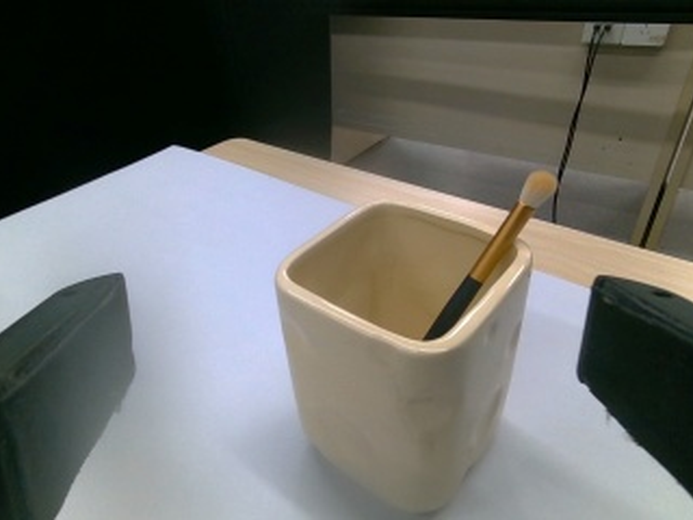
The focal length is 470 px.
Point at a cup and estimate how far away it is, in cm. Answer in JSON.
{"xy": [401, 380], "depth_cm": 15.6}
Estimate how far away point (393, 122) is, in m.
1.64
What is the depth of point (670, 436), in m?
0.07
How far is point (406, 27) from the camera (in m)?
1.43
